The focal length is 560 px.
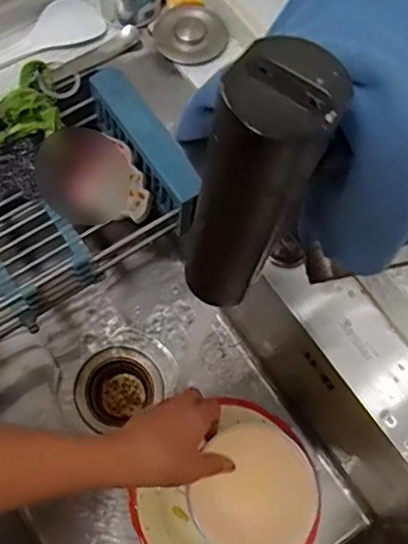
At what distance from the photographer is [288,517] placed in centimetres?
56.4

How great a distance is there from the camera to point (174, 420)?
506 millimetres

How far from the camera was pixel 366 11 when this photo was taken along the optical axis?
200 millimetres

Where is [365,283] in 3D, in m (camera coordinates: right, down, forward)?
(0.158, 0.012, 0.574)

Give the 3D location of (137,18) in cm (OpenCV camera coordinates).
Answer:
(-8.0, -30.1, 66.3)

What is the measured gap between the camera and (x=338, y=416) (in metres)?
0.726

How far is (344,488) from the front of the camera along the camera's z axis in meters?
0.700

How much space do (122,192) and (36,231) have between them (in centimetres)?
11.3

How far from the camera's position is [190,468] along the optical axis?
50.4cm

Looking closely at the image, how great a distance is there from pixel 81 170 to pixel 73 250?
9.8 cm

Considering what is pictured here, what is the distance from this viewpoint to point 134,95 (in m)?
0.681

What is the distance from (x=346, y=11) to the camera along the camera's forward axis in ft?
0.663

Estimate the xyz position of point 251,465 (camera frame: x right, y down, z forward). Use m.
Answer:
(0.046, 0.194, 0.575)

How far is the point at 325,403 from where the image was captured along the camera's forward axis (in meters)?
0.733

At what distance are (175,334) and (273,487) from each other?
0.786ft

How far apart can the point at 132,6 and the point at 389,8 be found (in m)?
0.521
